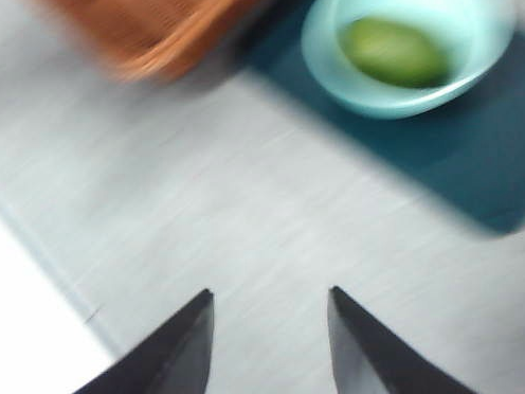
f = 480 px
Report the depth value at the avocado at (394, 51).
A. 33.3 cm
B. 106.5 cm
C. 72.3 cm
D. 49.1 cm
A. 33.3 cm

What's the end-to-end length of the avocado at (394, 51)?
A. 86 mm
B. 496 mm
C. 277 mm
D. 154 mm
A. 86 mm

